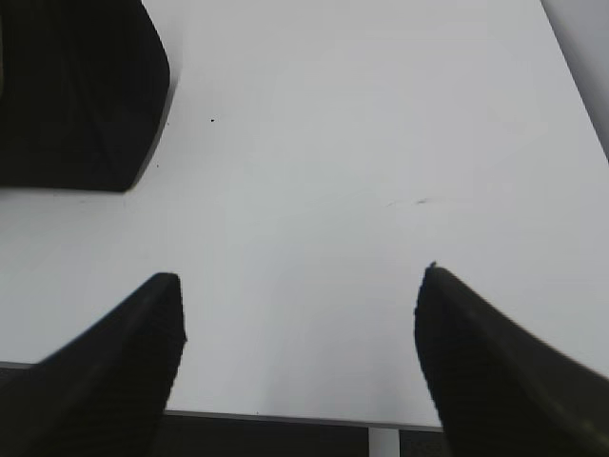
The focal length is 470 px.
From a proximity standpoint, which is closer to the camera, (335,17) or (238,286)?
(238,286)

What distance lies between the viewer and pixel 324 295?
351mm

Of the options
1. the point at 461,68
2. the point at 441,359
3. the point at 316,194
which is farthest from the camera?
the point at 461,68

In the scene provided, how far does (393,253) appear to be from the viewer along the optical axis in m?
0.371

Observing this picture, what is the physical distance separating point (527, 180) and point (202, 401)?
0.320m

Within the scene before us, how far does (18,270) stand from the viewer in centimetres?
36.3

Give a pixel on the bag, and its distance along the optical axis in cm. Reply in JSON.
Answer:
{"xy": [82, 94], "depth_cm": 33.8}

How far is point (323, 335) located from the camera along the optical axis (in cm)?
33.3

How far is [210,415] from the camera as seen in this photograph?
30.6 centimetres

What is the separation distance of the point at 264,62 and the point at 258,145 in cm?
12.1

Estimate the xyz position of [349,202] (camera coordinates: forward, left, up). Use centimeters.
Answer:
(40.0, -3.7, 0.8)

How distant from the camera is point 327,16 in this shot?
0.555 metres

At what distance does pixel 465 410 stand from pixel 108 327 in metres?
0.072

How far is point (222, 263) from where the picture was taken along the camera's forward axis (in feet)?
1.205

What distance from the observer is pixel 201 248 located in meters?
0.375

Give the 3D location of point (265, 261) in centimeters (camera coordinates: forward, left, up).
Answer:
(36.8, 3.3, -3.9)

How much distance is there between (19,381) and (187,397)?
0.847 ft

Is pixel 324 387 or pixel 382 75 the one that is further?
pixel 382 75
